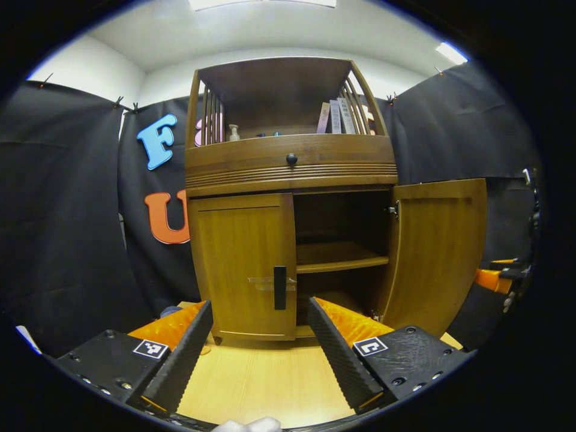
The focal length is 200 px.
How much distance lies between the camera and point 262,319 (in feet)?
1.500

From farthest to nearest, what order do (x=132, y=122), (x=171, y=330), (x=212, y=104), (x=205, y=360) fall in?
(x=132, y=122) > (x=212, y=104) > (x=205, y=360) > (x=171, y=330)

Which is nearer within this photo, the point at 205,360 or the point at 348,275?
the point at 205,360

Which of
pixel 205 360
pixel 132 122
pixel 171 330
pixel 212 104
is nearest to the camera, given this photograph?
pixel 171 330

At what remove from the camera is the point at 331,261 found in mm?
483

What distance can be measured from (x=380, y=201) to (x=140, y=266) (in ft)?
3.737

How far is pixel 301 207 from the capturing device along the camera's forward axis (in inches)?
29.49

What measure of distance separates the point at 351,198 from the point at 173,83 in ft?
4.335

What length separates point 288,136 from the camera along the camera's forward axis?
42.1cm

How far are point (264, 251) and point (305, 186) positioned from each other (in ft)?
0.633

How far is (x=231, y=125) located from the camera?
0.675 meters

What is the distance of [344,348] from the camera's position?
74 millimetres

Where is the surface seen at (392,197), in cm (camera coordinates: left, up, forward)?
(-26.4, 5.4, 43.3)

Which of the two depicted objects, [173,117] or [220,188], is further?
[173,117]

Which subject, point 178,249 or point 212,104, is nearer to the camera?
point 212,104

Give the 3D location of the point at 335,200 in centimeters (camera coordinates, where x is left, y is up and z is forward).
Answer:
(-19.3, 7.0, 75.5)

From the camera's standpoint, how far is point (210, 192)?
41.5cm

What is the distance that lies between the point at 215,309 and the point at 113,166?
931 millimetres

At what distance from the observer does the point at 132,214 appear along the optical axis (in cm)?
75.1

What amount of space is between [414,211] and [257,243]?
0.366 m

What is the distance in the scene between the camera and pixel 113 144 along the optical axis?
0.624m

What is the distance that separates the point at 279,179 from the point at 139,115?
1059 millimetres

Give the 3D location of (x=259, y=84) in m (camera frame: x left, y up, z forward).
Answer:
(0.087, 0.577, 0.574)
